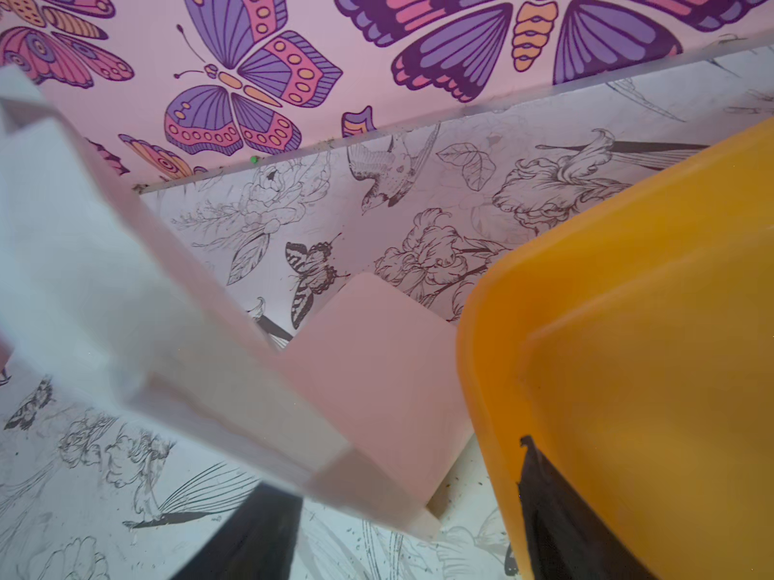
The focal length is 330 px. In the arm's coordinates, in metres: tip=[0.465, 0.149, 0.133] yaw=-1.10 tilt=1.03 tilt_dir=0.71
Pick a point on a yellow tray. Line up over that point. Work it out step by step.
Yellow tray: pixel (670, 341)
Going straight down, the gripper lands at: (487, 478)
Offset right in the picture ~ 0.109 m
Offset up in the picture ~ 0.062 m
Picture right, in the arm's axes = (cos(yaw), sin(yaw)) = (cos(-1.10), sin(-1.10)) = (0.454, -0.891)
Picture up, in the arm's axes = (-sin(yaw), cos(yaw)) = (0.891, 0.454)
Move = offset right * picture right + offset up * picture up = 0.109 * (0.454, -0.891) + 0.062 * (0.891, 0.454) = (0.105, -0.069) m
New position = tip + move = (0.465, 0.149) + (0.105, -0.069) = (0.570, 0.080) m
Length of the move = sqrt(0.105**2 + (-0.069)**2) = 0.126 m
Already lined up (within 0.02 m)? 0.126 >= 0.02, so no
